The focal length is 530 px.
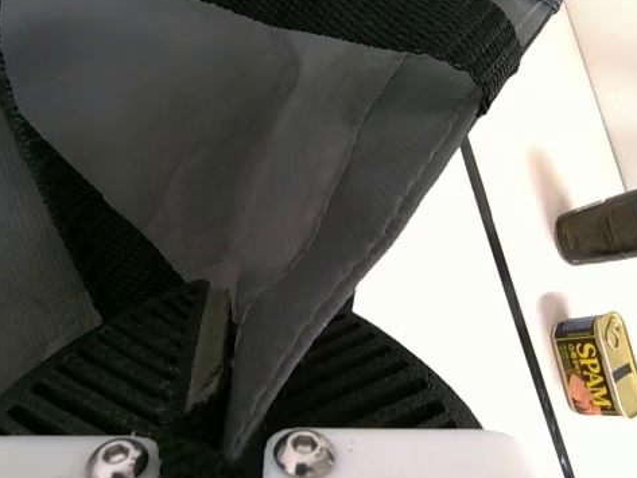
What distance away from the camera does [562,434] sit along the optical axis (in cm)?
51.3

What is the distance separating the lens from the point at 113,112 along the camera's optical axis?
20.6 centimetres

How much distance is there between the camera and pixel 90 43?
20.6cm

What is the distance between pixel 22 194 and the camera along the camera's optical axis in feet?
0.58

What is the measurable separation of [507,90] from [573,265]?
205 millimetres

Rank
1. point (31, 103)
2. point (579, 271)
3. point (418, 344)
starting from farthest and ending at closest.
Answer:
point (579, 271) > point (418, 344) > point (31, 103)

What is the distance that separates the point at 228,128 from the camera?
21.3cm

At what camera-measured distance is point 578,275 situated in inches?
23.50

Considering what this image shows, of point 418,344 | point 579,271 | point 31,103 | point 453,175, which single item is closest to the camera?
point 31,103

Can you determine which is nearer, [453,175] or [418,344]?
[418,344]

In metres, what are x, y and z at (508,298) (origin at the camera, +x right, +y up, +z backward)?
(0.180, -0.057, -0.513)

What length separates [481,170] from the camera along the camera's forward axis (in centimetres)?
53.3

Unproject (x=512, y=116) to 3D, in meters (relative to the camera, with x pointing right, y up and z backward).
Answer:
(0.209, 0.133, -0.589)

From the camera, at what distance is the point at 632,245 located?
1.716ft

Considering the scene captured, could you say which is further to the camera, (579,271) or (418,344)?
(579,271)

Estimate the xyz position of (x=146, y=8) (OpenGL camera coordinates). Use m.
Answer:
(-0.071, 0.095, -0.212)

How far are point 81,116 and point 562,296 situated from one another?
51.8 centimetres

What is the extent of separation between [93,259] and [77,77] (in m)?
0.08

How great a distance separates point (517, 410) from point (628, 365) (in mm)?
129

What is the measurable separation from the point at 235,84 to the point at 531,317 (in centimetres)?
42.0

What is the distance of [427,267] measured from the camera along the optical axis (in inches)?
17.96

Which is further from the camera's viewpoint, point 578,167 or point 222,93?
point 578,167

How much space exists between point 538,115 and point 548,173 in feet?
0.23
